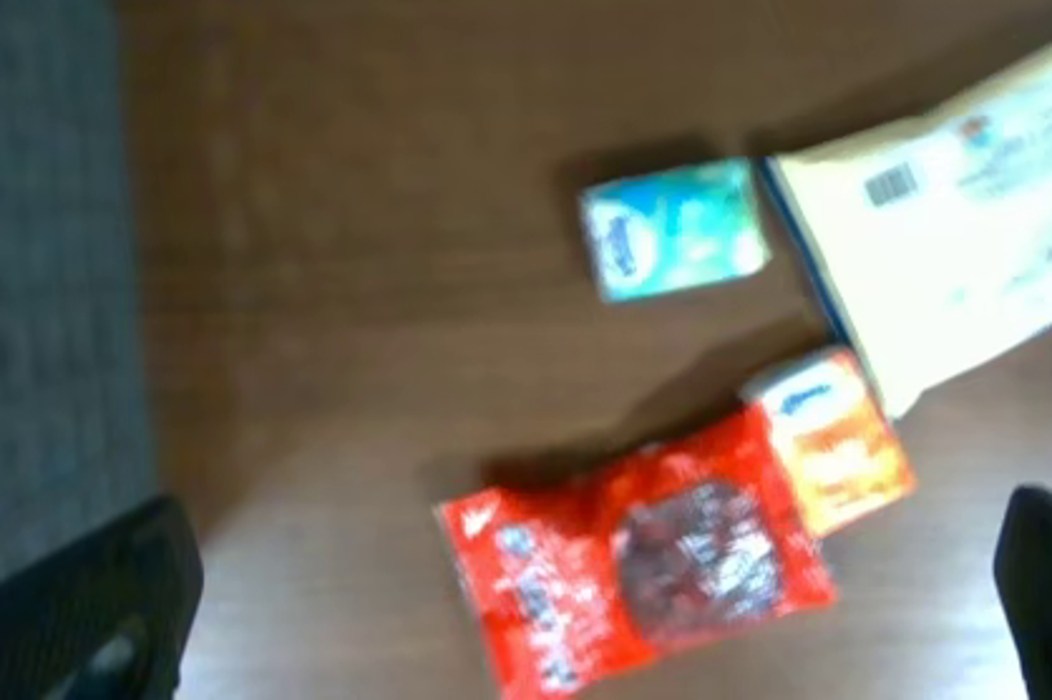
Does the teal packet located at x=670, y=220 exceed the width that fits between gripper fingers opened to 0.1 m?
no

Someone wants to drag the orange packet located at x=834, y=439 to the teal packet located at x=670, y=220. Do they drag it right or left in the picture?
left

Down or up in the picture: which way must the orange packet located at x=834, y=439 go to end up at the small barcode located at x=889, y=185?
up

